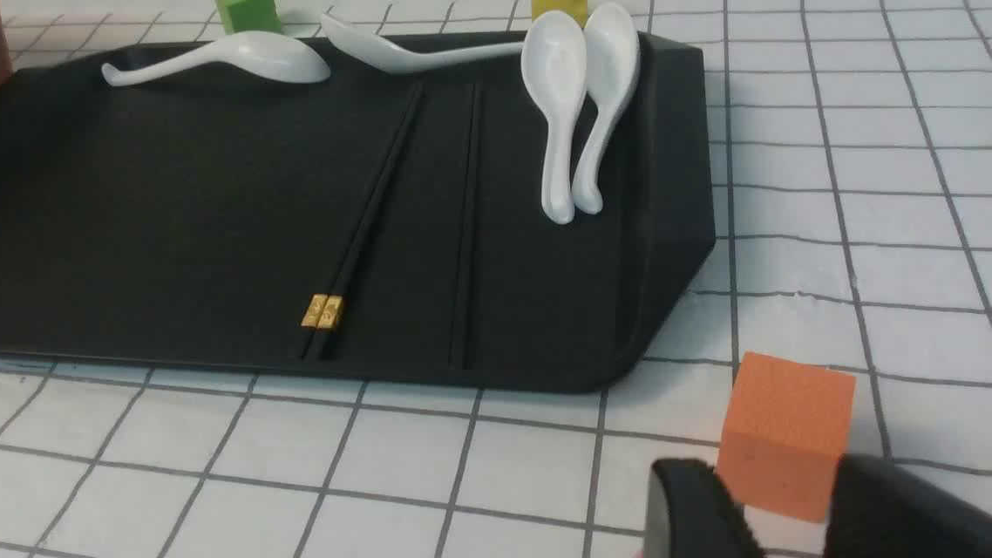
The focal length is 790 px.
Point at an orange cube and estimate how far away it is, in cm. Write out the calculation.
Pixel: (786, 431)
Edges: (767, 511), (803, 363)
Size in the image = √((803 − 767)² + (511 − 363)²) = 152 px
Physical size ≈ 4.8 cm
Distance = focal length × physical size ÷ size in the image = 790 × 4.8 ÷ 152 = 24.9 cm
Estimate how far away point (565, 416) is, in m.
0.29
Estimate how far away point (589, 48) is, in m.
0.45
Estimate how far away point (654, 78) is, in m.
0.41
